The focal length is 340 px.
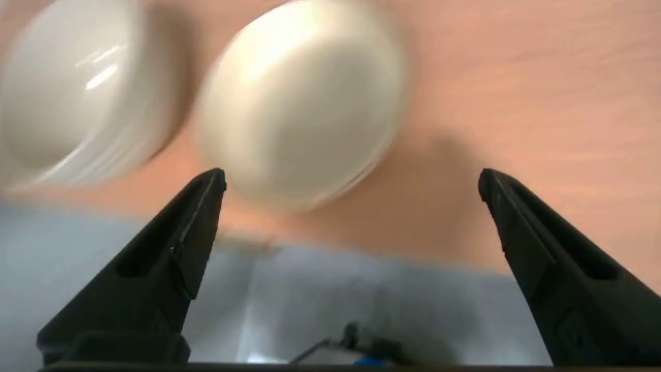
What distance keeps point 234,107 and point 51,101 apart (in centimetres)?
15.9

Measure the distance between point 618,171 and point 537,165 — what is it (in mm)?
34

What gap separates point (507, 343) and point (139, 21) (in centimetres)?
93.2

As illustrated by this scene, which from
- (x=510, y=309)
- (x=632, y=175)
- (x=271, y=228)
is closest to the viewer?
(x=632, y=175)

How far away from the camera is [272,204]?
212mm

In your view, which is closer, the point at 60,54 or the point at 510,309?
the point at 60,54

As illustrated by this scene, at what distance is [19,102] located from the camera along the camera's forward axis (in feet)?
0.834

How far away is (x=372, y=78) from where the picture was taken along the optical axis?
22.7 cm

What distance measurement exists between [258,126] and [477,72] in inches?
5.90

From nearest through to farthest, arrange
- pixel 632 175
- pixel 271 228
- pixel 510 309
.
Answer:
pixel 632 175 < pixel 271 228 < pixel 510 309

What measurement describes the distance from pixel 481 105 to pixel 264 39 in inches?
5.88

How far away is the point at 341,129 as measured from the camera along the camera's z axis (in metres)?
0.226

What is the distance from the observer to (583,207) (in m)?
0.161

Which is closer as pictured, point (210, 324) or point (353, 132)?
point (353, 132)

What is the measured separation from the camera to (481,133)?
0.191 meters

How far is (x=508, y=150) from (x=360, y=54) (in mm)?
113

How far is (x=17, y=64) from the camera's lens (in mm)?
253

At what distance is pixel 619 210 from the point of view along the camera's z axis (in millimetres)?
156

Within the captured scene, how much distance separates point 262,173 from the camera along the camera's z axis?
233mm

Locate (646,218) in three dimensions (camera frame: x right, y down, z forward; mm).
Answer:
(144, 15, 151)

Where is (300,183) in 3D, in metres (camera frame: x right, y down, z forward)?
(-0.019, -0.001, 0.222)

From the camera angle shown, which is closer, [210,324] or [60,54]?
[60,54]

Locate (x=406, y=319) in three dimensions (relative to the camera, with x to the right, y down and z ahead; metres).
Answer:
(0.205, 0.360, 0.892)
